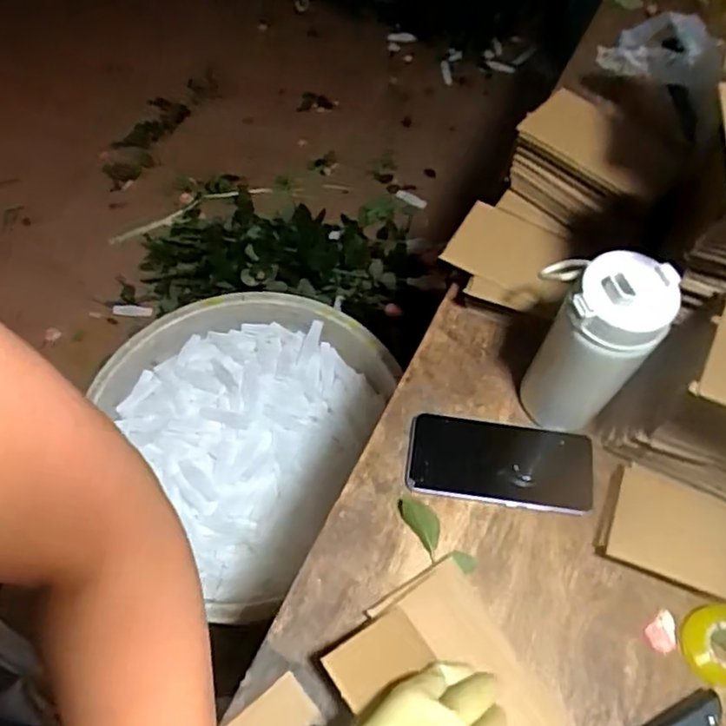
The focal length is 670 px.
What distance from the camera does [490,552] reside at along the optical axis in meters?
0.553

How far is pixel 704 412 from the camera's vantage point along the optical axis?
0.481 m

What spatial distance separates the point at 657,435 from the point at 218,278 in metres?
1.133

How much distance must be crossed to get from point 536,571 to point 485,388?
17.0cm

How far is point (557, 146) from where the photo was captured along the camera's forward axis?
61.4cm

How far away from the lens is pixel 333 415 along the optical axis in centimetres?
116.0

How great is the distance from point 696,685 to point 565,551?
0.133 m

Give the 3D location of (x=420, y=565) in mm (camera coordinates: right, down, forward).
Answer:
(48, 168, 553)

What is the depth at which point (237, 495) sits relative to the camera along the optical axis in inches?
42.53

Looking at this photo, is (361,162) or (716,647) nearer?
(716,647)

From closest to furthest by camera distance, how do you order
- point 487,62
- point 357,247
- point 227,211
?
1. point 357,247
2. point 227,211
3. point 487,62

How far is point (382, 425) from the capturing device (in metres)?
0.604

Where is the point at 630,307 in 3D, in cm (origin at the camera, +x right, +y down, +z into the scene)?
(18.3, -3.8, 45.6)

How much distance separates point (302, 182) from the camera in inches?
67.85

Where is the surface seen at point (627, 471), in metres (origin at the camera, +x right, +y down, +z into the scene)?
(0.223, 0.091, 0.563)

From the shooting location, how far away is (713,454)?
20.16 inches

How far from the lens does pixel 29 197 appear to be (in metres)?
1.850

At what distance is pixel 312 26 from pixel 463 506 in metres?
1.696

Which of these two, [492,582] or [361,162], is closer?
[492,582]

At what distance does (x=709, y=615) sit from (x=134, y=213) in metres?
1.618

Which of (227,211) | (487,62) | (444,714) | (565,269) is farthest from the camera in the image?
(487,62)

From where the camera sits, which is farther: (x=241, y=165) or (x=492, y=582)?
(x=241, y=165)

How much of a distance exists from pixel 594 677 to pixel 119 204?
5.244 ft
